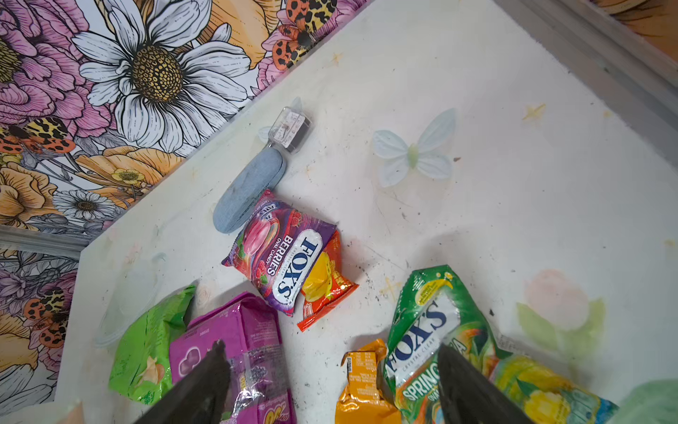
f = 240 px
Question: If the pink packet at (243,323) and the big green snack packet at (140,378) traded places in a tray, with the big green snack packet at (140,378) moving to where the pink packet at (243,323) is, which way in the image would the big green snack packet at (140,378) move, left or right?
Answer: right

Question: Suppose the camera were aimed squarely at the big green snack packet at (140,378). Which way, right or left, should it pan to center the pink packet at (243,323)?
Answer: right

